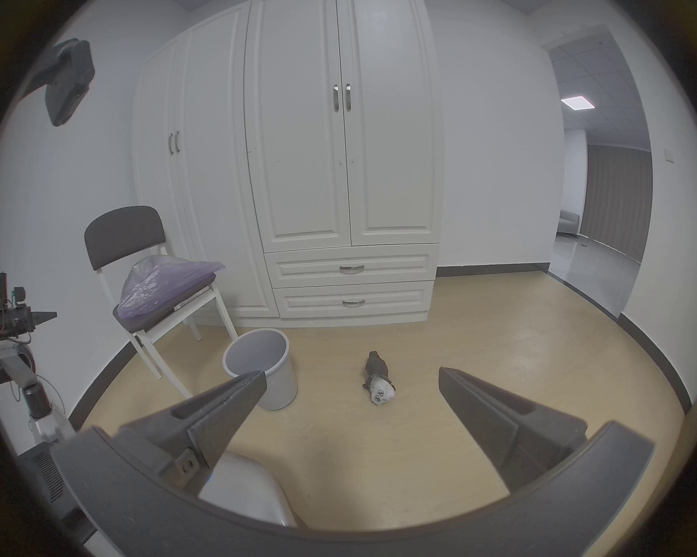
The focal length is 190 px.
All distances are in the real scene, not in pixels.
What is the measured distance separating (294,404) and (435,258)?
2.786ft

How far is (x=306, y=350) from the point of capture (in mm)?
862

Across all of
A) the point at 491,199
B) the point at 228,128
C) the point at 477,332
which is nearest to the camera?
the point at 228,128

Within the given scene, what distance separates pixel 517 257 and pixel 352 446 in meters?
1.937

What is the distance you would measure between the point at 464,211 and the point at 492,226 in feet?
1.007

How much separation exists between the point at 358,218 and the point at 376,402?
27.63 inches

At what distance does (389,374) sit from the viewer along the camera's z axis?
714 mm

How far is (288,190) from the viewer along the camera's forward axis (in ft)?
2.279

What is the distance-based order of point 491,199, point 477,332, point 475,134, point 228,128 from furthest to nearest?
point 491,199
point 475,134
point 477,332
point 228,128

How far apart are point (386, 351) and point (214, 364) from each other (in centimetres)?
84.9

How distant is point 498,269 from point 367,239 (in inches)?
57.39

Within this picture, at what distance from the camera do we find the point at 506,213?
1.206 m

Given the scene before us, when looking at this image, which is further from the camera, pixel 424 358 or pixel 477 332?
pixel 477 332

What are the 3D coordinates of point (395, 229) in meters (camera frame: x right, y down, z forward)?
(0.199, -0.213, 0.769)

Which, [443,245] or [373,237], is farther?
[443,245]

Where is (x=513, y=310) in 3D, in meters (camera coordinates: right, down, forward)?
(1.086, 0.208, 0.986)

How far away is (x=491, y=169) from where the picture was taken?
1.070 metres

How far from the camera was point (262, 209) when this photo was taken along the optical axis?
726mm

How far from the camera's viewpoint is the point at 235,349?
582mm

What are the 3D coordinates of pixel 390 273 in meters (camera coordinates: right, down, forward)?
(0.195, -0.028, 0.856)

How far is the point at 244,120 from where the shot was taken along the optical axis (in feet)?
1.822

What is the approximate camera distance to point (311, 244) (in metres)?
0.796

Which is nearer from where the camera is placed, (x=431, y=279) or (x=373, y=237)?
(x=373, y=237)
